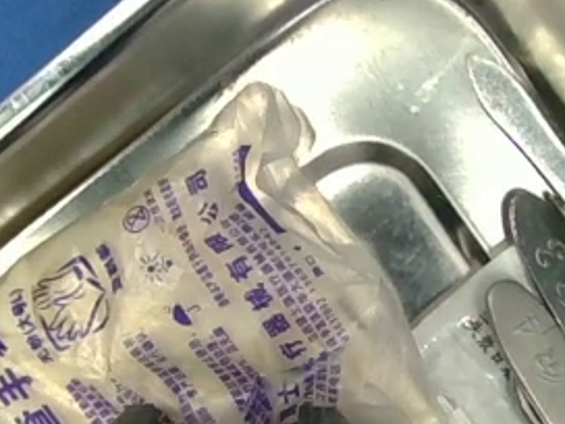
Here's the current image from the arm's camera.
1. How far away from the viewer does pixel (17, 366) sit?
5 in
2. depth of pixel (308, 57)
6 in
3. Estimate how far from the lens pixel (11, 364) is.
5 in
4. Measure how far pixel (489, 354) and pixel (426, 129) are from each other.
2 in
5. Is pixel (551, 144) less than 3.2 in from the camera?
No
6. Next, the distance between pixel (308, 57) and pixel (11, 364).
3 in
